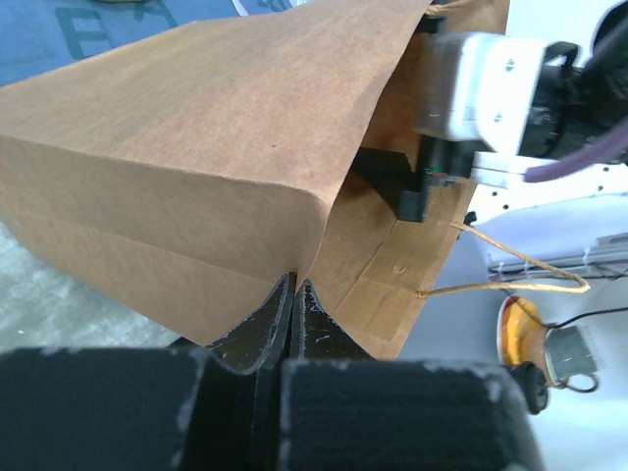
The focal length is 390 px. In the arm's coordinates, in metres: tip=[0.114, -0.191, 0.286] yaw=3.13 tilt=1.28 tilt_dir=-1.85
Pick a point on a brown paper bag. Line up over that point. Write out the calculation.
Brown paper bag: at (175, 164)
Spot straight below the gripper: (239, 295)
Error right in the picture ≈ -0.048 m
Error up in the picture ≈ 0.038 m
Picture right, in the arm's axes = (cos(yaw), sin(yaw)) = (cos(3.13), sin(3.13)) = (-1.000, 0.012)
Picture up, in the arm's axes = (-sin(yaw), cos(yaw)) = (-0.012, -1.000)
Move = error right × picture right + error up × picture up = -0.048 × (-1.000, 0.012) + 0.038 × (-0.012, -1.000) = (0.048, -0.039) m
Goal = tip + move = (0.114, -0.191) + (0.048, -0.039) = (0.162, -0.230) m
Length of the move = √(0.048² + (-0.039)²) = 0.062 m
Lined up before moving (within 0.02 m)? 0.062 ≥ 0.02, so no
